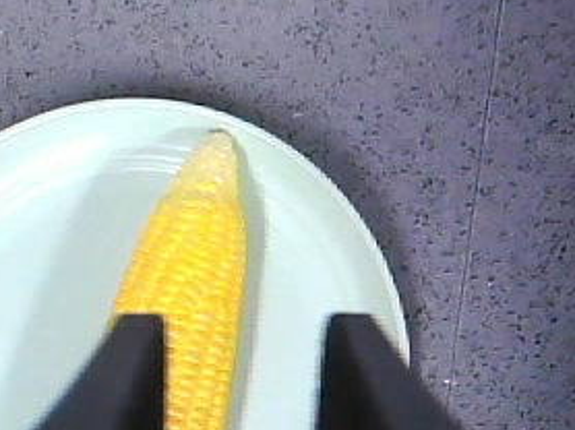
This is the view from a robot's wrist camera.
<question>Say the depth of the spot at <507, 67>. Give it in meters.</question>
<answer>0.428</answer>
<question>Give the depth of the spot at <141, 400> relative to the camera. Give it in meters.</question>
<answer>0.096</answer>
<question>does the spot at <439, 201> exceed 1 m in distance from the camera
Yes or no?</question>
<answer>no</answer>
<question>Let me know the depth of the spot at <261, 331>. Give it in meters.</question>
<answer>0.385</answer>
